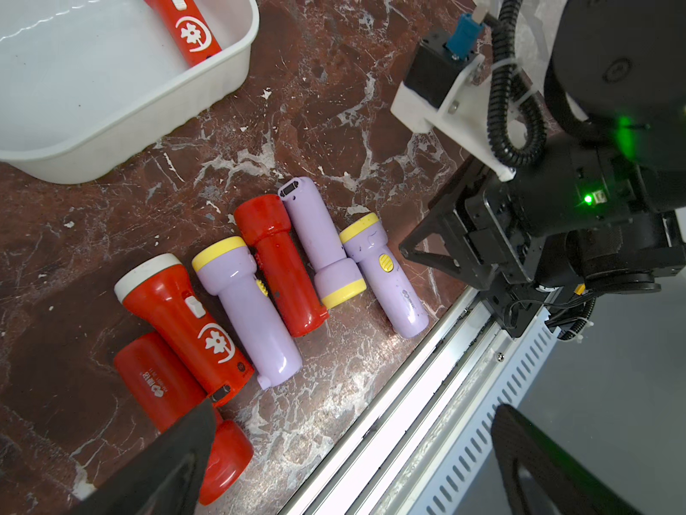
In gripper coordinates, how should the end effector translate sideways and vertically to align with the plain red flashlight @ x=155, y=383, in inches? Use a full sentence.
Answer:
It's 5.5 inches left and 3.2 inches down in the gripper's frame.
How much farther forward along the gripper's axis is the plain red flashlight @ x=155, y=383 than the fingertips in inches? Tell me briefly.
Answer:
3.3 inches.
